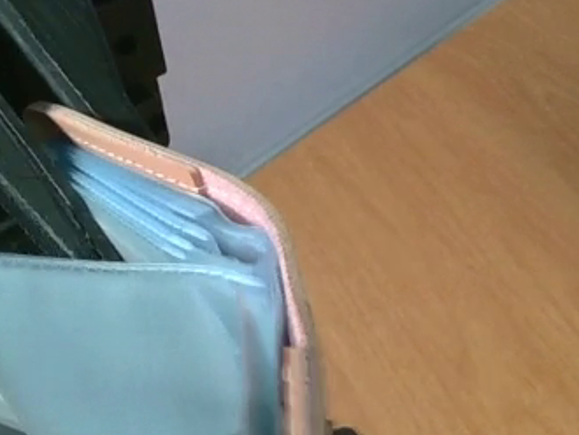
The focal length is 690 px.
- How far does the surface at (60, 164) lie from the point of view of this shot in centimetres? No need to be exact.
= 13
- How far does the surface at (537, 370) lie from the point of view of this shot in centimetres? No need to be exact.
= 47
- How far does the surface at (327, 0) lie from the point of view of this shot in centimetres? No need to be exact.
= 71
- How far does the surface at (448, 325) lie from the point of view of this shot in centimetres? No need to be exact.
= 52
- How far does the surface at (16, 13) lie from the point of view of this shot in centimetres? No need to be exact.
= 14
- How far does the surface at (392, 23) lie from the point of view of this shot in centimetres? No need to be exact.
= 76
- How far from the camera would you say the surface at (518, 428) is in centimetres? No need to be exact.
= 45
